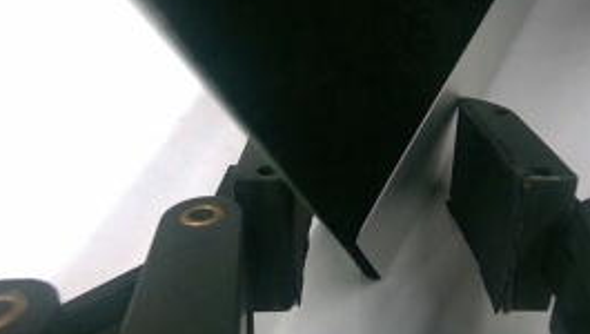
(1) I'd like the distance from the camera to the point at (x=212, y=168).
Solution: 131 mm
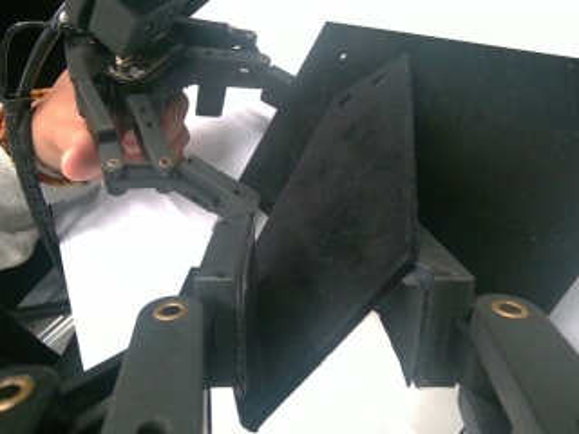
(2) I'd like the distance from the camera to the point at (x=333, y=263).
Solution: 86 mm
